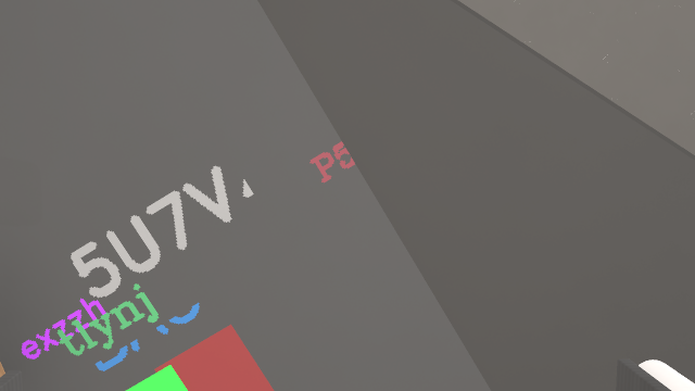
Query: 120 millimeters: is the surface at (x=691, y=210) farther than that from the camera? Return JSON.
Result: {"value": true}
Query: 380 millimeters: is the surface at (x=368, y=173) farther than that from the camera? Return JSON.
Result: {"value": false}
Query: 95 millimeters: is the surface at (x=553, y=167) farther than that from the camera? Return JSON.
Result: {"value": true}
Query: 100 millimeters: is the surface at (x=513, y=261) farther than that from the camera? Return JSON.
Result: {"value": true}
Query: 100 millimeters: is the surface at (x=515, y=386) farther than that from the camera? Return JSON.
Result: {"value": true}
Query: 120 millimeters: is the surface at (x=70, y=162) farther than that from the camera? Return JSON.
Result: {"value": true}
